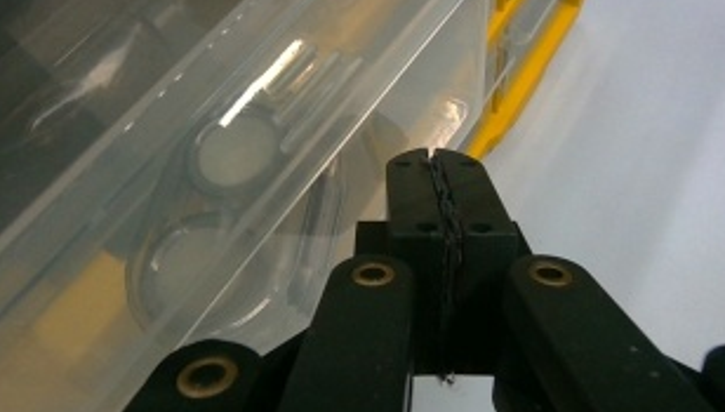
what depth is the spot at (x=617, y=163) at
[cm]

35.3

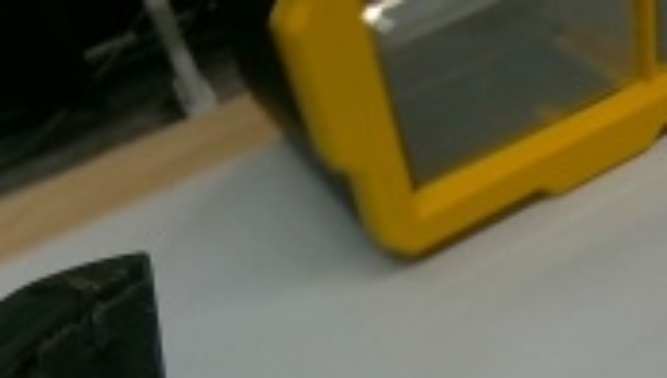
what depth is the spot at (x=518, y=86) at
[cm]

32.2

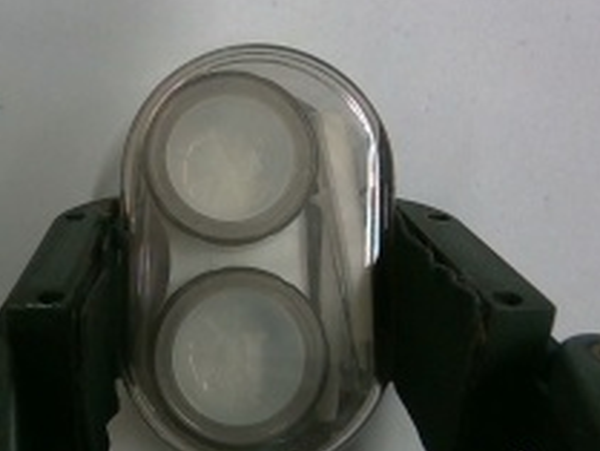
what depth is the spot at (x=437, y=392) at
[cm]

7.9

